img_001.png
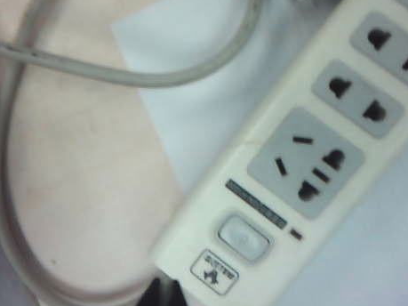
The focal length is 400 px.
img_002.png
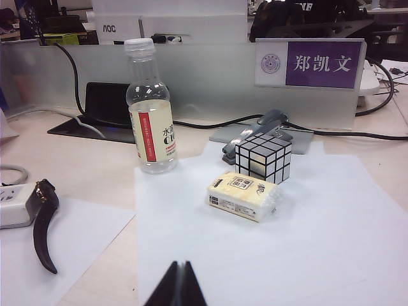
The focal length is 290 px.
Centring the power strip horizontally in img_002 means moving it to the right.
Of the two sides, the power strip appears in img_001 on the right.
